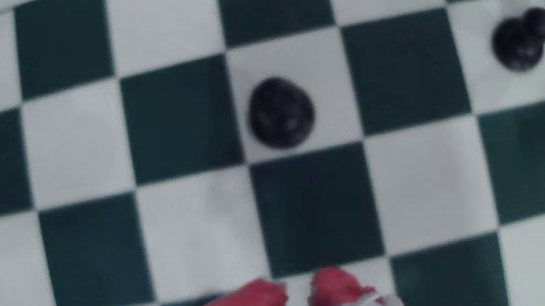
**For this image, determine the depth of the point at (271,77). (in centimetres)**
About 20.2 centimetres.

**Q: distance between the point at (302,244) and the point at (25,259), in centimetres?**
That's roughly 9.5 centimetres.

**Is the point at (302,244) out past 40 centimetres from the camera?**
No

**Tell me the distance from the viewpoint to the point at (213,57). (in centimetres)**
Roughly 21.3 centimetres from the viewpoint.

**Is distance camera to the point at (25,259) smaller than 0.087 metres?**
No

